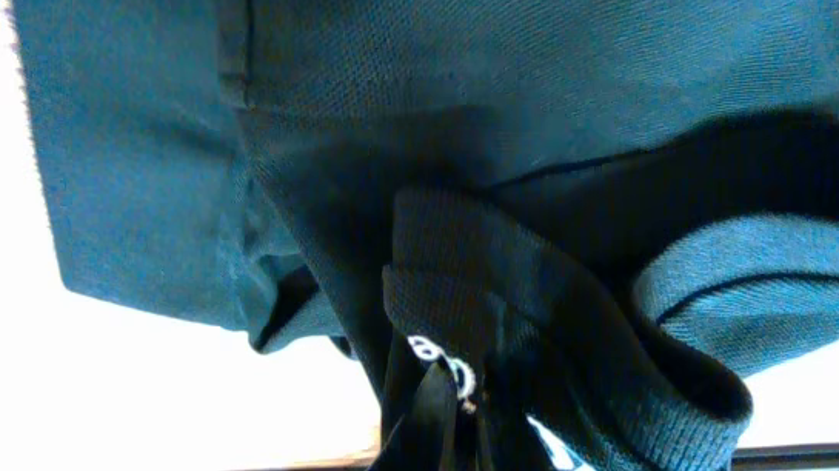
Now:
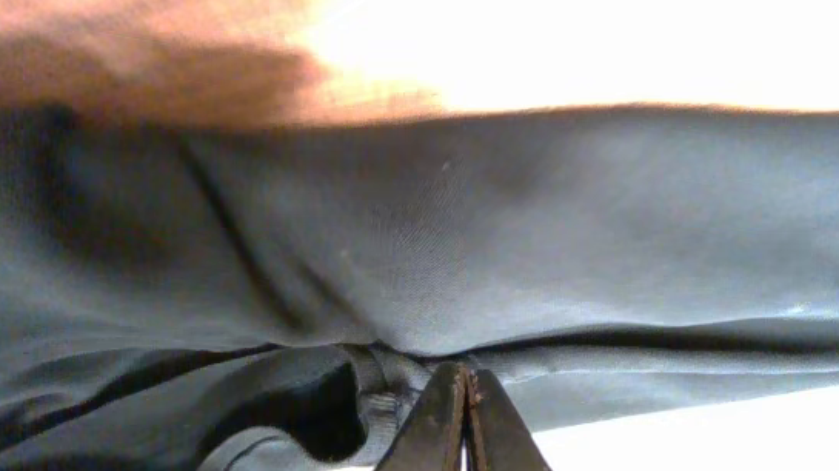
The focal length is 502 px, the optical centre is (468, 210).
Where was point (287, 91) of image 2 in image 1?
out of view
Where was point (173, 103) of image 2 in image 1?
out of view
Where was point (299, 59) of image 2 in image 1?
out of view
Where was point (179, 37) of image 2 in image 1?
out of view
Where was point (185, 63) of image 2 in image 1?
out of view
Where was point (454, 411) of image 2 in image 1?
on the gripper
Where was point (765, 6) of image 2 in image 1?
out of view
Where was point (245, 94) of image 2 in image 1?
out of view
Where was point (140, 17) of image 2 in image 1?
out of view
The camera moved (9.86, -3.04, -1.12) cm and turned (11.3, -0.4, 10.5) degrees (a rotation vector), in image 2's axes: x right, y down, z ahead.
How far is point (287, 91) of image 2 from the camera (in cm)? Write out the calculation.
Same point in image 1: out of view, so can't triangulate
Depth by eye ~ 13.6 cm
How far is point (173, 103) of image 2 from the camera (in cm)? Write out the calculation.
Same point in image 1: out of view, so can't triangulate
Depth by eye ~ 13.3 cm
